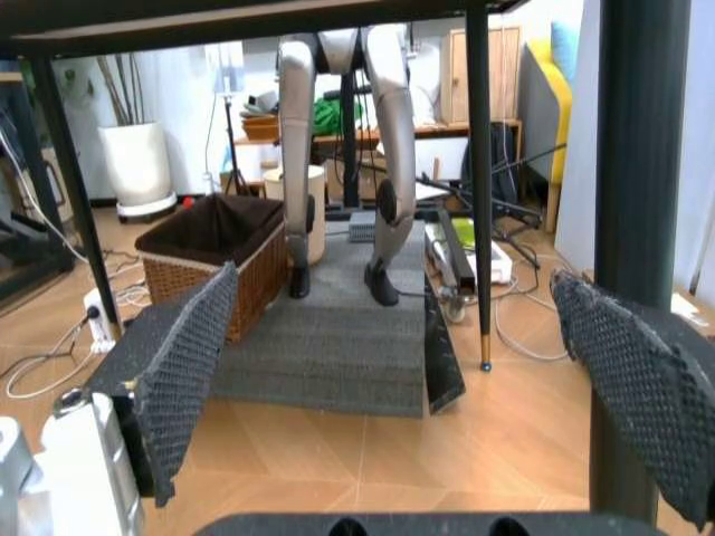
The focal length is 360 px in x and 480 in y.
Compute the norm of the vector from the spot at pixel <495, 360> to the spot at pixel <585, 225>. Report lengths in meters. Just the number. 0.698
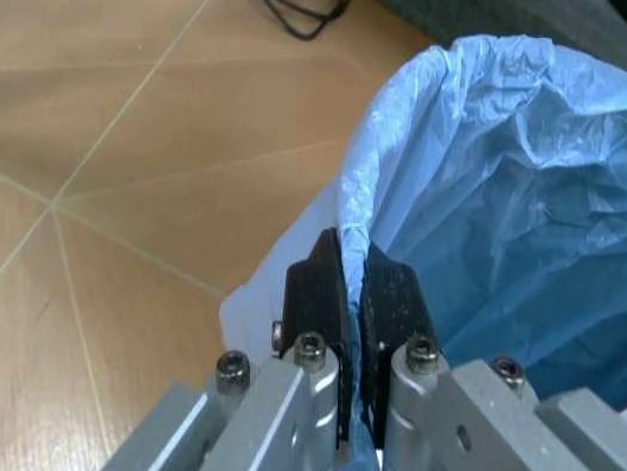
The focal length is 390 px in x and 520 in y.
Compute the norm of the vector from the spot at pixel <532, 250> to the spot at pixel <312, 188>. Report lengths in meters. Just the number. 0.274
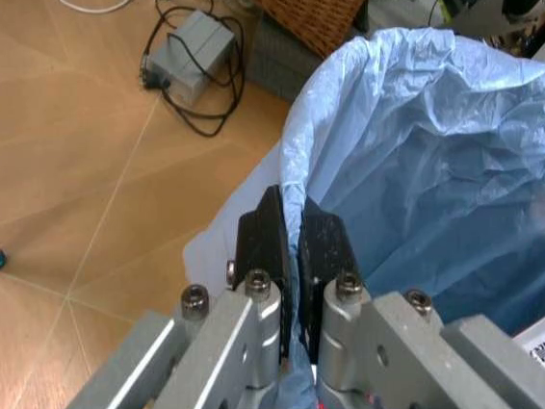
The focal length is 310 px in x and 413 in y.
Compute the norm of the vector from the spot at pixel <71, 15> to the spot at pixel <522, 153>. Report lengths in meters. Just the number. 0.932
